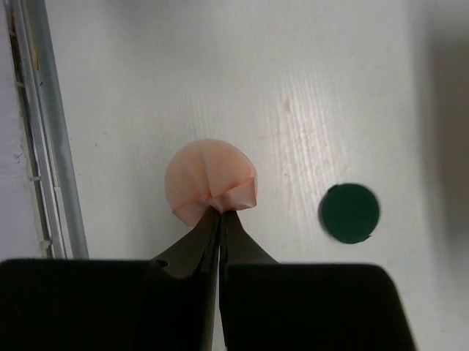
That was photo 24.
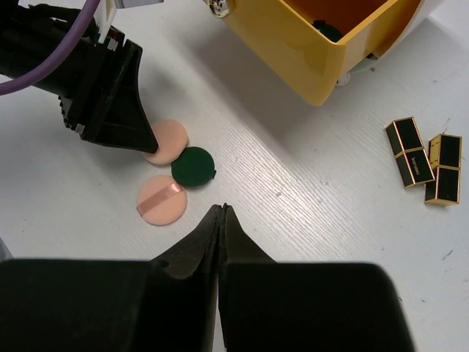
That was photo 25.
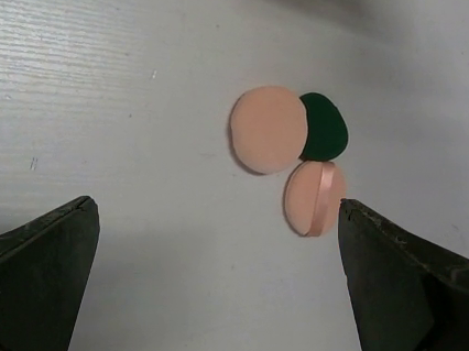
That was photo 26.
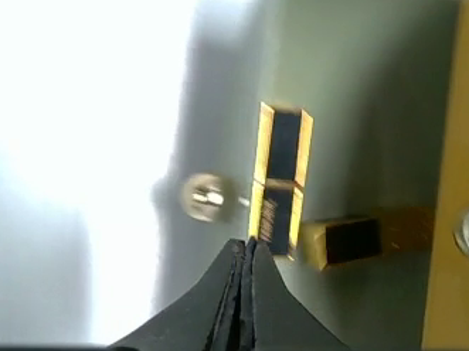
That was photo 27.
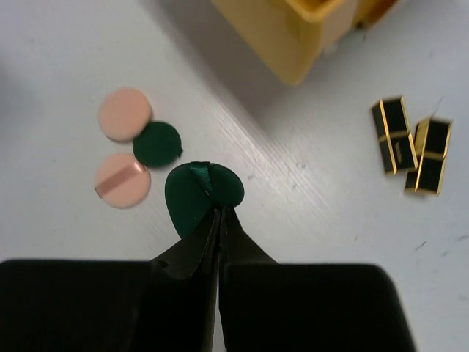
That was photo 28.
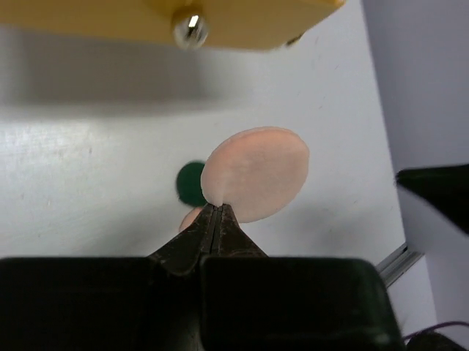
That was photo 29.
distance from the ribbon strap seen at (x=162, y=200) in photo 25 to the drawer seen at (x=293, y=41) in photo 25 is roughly 21.8 cm
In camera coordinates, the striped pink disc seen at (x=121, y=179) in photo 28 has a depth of 30.3 cm.
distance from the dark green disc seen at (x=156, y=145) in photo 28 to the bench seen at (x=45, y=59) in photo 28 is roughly 17.2 cm
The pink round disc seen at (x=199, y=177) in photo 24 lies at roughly 14.3 cm from the camera.
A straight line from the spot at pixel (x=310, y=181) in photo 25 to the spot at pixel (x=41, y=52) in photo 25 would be 28.2 cm long.
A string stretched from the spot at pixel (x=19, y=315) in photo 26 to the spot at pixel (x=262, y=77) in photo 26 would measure 23.3 cm.
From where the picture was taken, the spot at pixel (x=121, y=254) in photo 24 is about 27.2 cm away.
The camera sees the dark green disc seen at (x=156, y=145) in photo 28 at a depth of 30.5 cm.
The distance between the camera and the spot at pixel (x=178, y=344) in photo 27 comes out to 8.0 cm.
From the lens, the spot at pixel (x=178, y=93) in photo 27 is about 30.4 cm away.
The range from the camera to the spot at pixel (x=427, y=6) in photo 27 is 24.6 cm.
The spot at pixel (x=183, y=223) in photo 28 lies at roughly 16.5 cm from the camera.
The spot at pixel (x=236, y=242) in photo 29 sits 9.2 cm from the camera.
